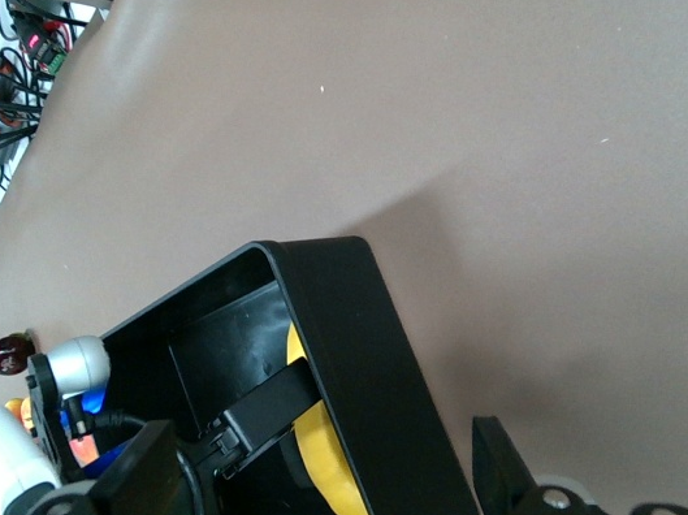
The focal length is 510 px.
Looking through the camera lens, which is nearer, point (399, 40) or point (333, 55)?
point (399, 40)

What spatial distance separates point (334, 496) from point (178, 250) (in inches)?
11.03

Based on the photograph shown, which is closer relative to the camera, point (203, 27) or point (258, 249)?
point (258, 249)

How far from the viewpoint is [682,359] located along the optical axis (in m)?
0.253

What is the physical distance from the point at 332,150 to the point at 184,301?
0.159 m

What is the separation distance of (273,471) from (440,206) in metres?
0.306

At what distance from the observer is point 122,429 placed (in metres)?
0.465

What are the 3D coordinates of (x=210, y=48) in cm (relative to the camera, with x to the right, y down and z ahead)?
(-11.5, -17.9, 42.9)

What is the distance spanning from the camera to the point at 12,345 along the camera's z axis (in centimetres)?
77.8

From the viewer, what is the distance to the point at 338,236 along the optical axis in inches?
14.96

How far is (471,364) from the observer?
1.086 feet

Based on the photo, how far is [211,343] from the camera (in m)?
0.496

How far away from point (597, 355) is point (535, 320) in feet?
0.126

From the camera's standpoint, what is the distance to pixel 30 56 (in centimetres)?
62.1

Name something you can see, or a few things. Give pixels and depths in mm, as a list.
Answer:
- tray (355, 360): 307 mm

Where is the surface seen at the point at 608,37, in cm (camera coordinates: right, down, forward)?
(13.3, -11.1, 24.6)

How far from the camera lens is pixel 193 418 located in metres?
0.535

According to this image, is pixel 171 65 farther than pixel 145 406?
No
